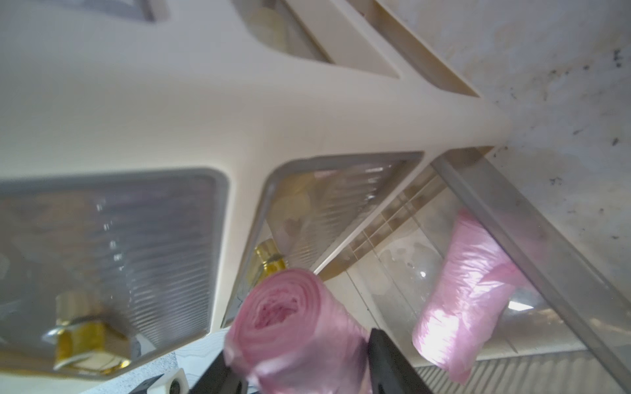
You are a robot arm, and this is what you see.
Measured in 3D, the distance from the spot at pixel (98, 145) to the spot at pixel (497, 345) is 224 millimeters.
The direct distance between the spot at pixel (513, 357) and the spot at pixel (362, 310) works out to 145 millimeters.
Relative to the camera, the spot at pixel (362, 310) sits at a depth of 271 millimeters.
The spot at pixel (497, 345) is at a depth of 154 millimeters.
Measured from the camera, the spot at pixel (513, 357) is 147 millimeters away.
The spot at pixel (98, 145) is at a depth of 33 millimeters.
The camera depth at the spot at pixel (216, 229) is 60 millimeters.
The spot at pixel (456, 360) appears at a camera distance of 136 millimeters.
